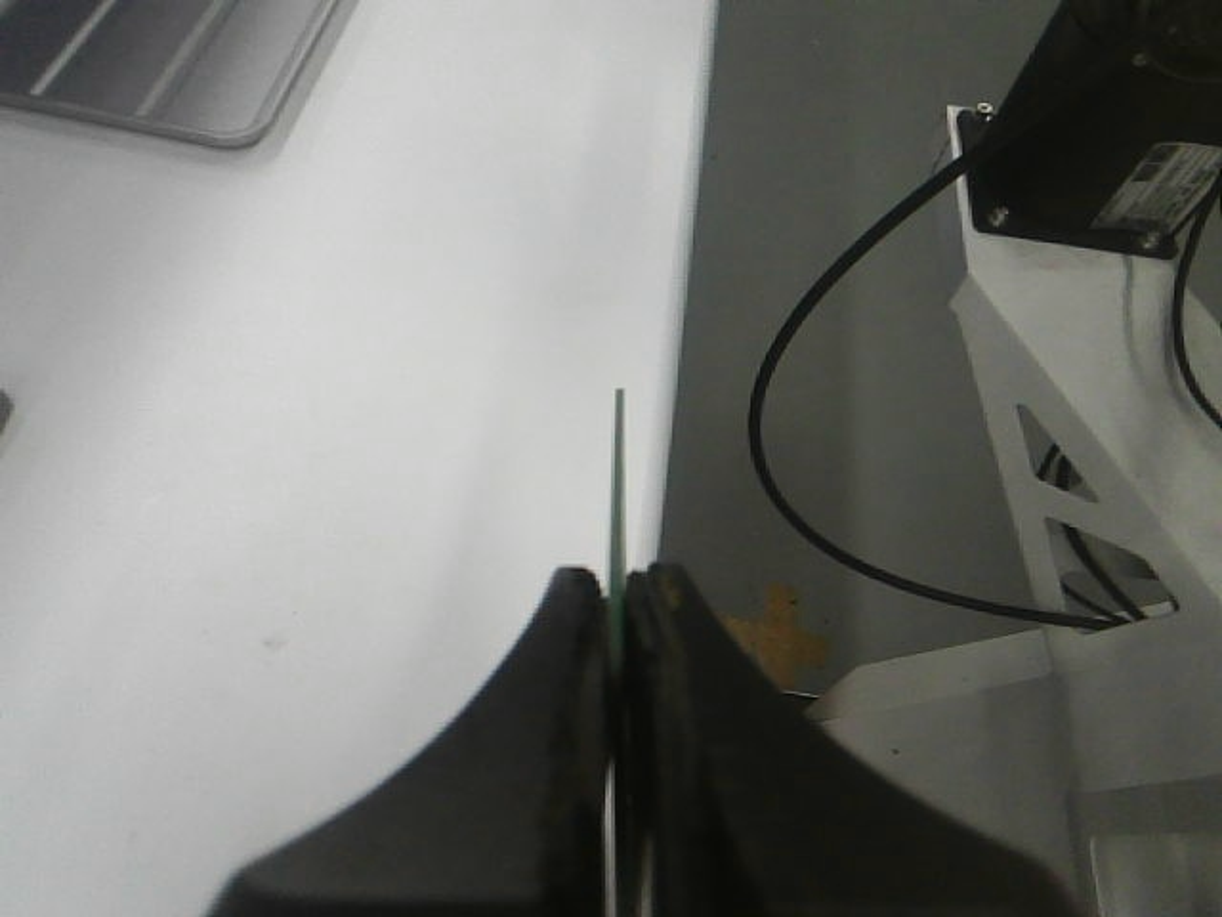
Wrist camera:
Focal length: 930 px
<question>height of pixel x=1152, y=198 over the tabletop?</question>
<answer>It's 0.034 metres up.</answer>
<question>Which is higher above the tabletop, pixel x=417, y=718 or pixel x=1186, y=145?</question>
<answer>Pixel x=1186, y=145 is higher.</answer>
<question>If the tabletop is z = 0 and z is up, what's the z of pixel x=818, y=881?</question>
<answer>Its height is 0.223 metres.</answer>
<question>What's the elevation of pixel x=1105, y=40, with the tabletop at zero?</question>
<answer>Its height is 0.092 metres.</answer>
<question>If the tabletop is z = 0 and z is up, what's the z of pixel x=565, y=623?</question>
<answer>Its height is 0.179 metres.</answer>
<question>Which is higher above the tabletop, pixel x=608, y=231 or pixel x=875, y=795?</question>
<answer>Pixel x=875, y=795 is higher.</answer>
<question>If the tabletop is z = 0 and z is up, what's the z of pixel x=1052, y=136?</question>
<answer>Its height is 0.049 metres.</answer>
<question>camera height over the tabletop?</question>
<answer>It's 0.282 metres up.</answer>
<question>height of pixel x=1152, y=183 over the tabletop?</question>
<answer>Its height is 0.042 metres.</answer>
